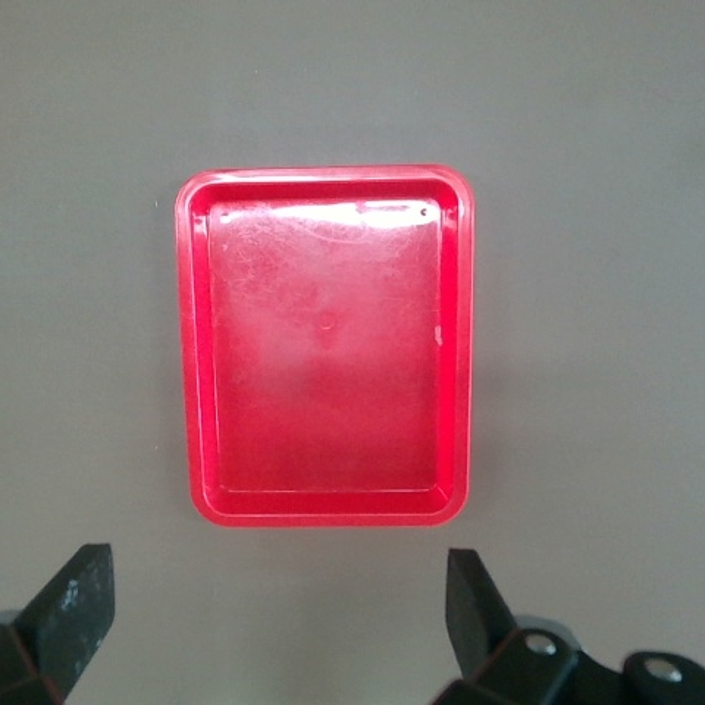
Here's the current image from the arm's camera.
Give the lateral move that would center the gripper on the tray at [328, 278]. Measure in centimetres.
Answer:
1.8 cm right
How much approach distance remains between the fingertips and the tray at [328, 278]? Measure in centimetres.
Answer:
38.6 cm
